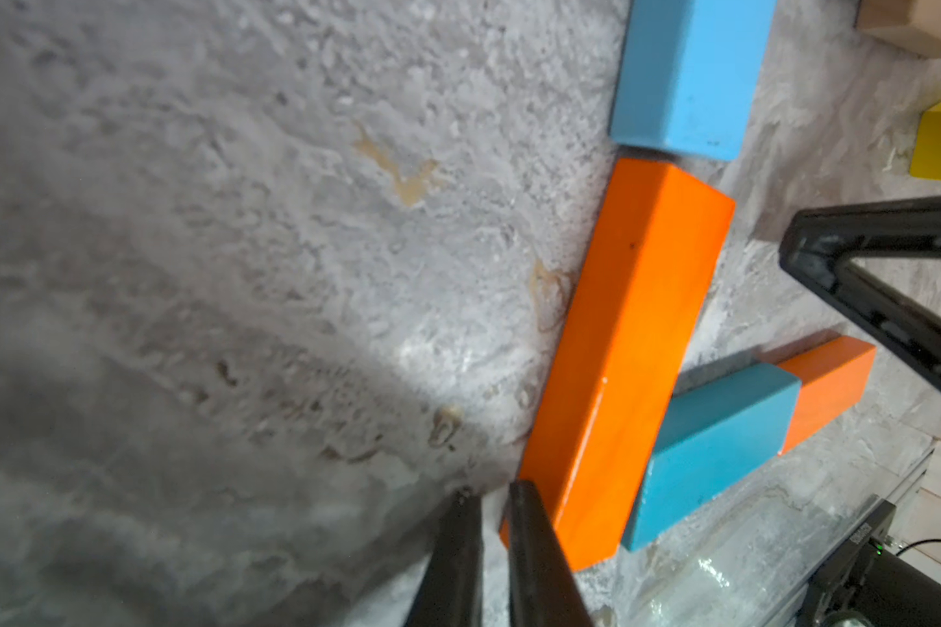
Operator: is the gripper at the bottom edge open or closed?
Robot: Slightly open
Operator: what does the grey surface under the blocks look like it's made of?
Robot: Stone or concrete
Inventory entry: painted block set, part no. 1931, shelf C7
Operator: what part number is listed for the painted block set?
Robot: The painted block set is listed as part no. 1931.
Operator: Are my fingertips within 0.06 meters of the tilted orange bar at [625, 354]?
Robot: Yes
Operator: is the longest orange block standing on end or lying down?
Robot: The longest orange block is lying down on its side.
